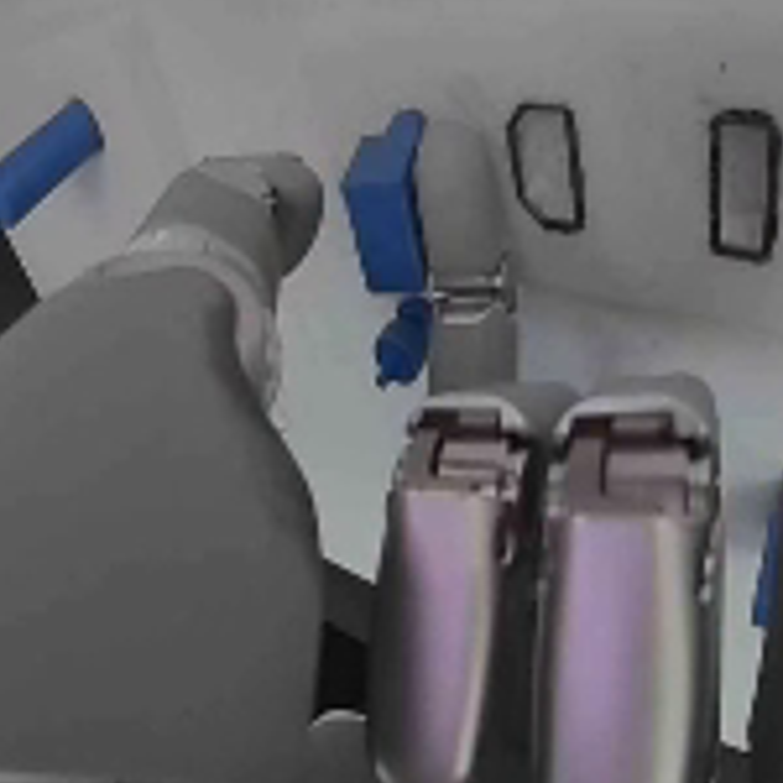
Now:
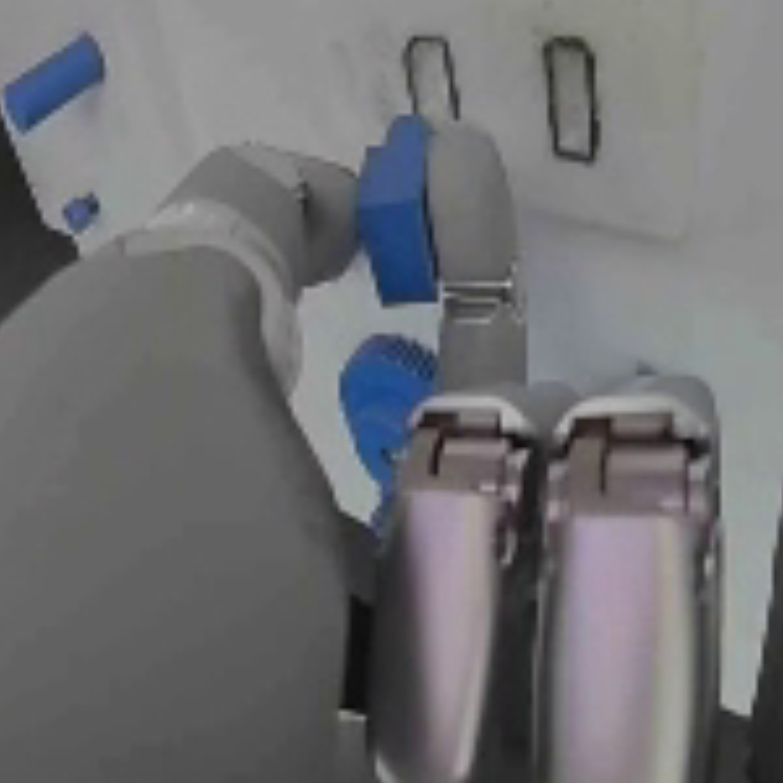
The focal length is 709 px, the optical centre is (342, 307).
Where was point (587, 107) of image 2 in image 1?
[764, 194]
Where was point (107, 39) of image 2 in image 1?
[102, 103]
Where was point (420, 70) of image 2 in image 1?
[528, 143]
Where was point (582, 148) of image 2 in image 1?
[751, 243]
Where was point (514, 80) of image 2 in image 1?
[664, 160]
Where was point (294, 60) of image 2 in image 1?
[353, 128]
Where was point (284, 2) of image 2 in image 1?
[339, 59]
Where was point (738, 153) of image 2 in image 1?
out of view
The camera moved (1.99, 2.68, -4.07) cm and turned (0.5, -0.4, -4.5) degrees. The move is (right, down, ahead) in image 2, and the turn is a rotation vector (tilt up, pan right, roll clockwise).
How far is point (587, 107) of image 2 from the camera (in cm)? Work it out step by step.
In image 1: (764, 194)
Lens distortion: too large to triangulate
Depth by eye ≈ 14.8 cm
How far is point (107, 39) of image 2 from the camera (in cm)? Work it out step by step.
In image 1: (102, 103)
Lens distortion: too large to triangulate
Depth by eye ≈ 25.0 cm
